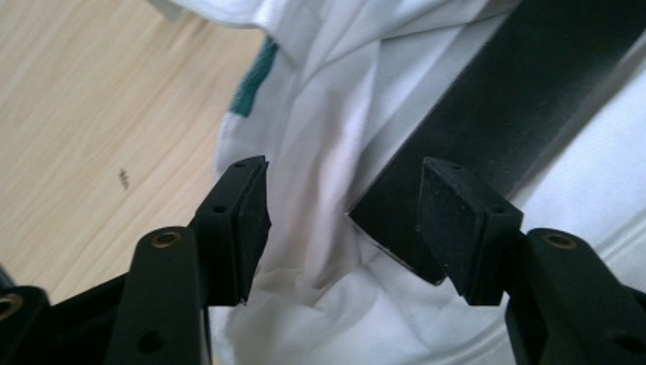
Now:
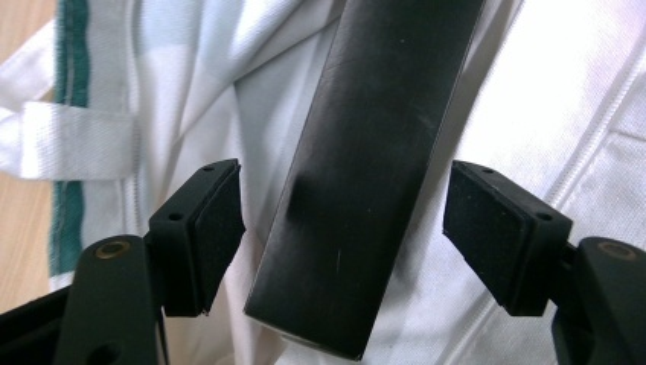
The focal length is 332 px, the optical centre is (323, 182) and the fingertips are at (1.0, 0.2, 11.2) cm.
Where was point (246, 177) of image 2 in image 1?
[364, 120]
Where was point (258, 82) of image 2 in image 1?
[395, 49]
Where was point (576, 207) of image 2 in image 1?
out of view
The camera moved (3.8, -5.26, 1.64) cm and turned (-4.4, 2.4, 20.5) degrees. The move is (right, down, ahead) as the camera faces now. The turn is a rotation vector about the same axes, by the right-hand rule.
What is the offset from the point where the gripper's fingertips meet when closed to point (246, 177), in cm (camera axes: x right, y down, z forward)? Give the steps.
Match in image 1: (364, 120)
Lens distortion: small
Without the rotation = (364, 120) rotated by (4.4, -2.4, -20.5) degrees = (322, 86)
Disparity in y = 86 − 177 = -91 px
Pixels from centre = 86 − 182 = -96 px
Depth = (focal length × move down − pixels from centre × move ahead) ÷ disparity = (332 × (-5.26) − (-96) × 1.64) ÷ (-91) = (-1746.32 − (-157.44)) ÷ (-91) = -1588.88 ÷ (-91) = 17.5 cm
Right of the camera = (x − centre x) × depth ÷ focal length = (246 − 323) × 17.5 ÷ 332 = -4.1 cm
Down from the camera = (y − centre y) × depth ÷ focal length = (177 − 182) × 17.5 ÷ 332 = -0.3 cm
Offset = (right, down, depth) − fingertips = (-4.1, -0.3, 17.5) − (1.0, 0.2, 11.2) = (-5.1, -0.5, 6.3) cm
Between the fingers? no
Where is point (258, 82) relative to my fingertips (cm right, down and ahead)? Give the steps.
Match in image 1: (395, 49)
Lens distortion: small
Without the rotation = (395, 49) rotated by (4.4, -2.4, -20.5) degrees = (326, 5)
Disparity in y = 5 − 82 = -77 px
Pixels from centre = 5 − 182 = -177 px
Depth = (focal length × move down − pixels from centre × move ahead) ÷ disparity = (332 × (-5.26) − (-177) × 1.64) ÷ (-77) = (-1746.32 − (-290.28)) ÷ (-77) = -1456.04 ÷ (-77) = 18.9 cm
Right of the camera = (x − centre x) × depth ÷ focal length = (258 − 323) × 18.9 ÷ 332 = -3.7 cm
Down from the camera = (y − centre y) × depth ÷ focal length = (82 − 182) × 18.9 ÷ 332 = -5.7 cm
Offset = (right, down, depth) − fingertips = (-3.7, -5.7, 18.9) − (1.0, 0.2, 11.2) = (-4.7, -5.9, 7.7) cm
Between the fingers? no
